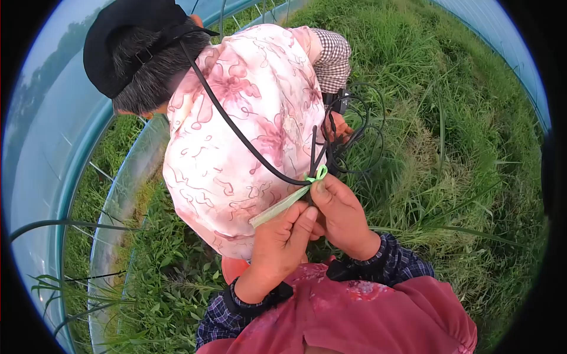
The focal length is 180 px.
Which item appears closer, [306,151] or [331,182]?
[331,182]

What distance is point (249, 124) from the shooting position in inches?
8.57

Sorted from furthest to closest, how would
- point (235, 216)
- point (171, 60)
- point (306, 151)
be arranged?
point (306, 151), point (235, 216), point (171, 60)

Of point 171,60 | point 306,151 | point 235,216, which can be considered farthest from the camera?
point 306,151

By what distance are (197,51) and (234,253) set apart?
338mm

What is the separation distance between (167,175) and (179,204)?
4.9 cm

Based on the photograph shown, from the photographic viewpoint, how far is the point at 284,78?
249mm

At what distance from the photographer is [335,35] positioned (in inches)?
13.28

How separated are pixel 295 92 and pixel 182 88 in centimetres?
17.3

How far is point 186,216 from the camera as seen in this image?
0.817 feet

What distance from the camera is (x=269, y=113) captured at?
231 mm

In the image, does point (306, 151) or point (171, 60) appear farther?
point (306, 151)

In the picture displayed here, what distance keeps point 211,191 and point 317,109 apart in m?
0.25

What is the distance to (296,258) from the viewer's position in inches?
7.44

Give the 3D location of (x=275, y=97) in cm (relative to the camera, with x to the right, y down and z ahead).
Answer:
(-0.4, -10.6, 23.5)

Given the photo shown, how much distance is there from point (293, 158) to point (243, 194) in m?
0.10

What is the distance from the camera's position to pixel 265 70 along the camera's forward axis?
22.7 centimetres

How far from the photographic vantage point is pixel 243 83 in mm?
209

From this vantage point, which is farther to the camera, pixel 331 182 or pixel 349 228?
pixel 331 182

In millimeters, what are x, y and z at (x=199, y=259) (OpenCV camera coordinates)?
(-595, 634, 1161)

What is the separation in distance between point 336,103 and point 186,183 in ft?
1.36

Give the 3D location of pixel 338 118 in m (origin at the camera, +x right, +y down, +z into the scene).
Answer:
(0.173, -0.161, 0.486)

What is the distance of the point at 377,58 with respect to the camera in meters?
1.66
